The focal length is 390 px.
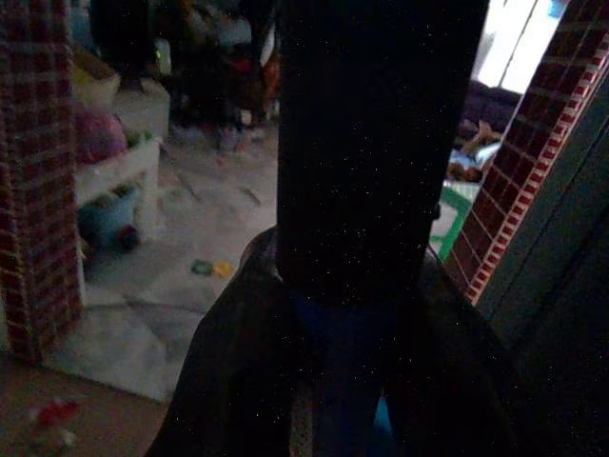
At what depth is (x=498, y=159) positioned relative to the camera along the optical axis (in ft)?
2.35

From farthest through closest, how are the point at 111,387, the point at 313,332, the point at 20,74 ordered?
1. the point at 111,387
2. the point at 20,74
3. the point at 313,332

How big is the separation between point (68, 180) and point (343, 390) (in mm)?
923

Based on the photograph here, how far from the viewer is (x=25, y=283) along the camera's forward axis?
2.599 ft

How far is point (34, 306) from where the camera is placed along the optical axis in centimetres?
83.8

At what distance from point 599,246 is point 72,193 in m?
1.00

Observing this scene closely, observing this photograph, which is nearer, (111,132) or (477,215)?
(477,215)

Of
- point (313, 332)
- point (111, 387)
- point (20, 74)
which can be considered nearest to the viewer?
point (313, 332)

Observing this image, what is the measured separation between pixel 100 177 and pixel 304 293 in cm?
108.5

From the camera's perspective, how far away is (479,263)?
687 millimetres

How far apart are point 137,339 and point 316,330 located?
1096 mm

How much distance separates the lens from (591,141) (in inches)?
20.46

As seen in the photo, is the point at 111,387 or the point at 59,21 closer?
the point at 59,21

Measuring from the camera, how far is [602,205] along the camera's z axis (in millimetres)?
556

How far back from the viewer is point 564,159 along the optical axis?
543 mm

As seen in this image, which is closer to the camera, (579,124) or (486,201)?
(579,124)

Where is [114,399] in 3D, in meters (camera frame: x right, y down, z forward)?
(-0.427, 0.401, 0.879)

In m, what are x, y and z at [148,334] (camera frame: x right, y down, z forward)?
(-0.417, 0.302, 1.050)

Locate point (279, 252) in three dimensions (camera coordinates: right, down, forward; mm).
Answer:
(-4, 5, 65)

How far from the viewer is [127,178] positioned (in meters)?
1.15

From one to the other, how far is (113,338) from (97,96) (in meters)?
0.69

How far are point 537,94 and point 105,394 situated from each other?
106.8 centimetres

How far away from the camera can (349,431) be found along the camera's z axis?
0.08 meters
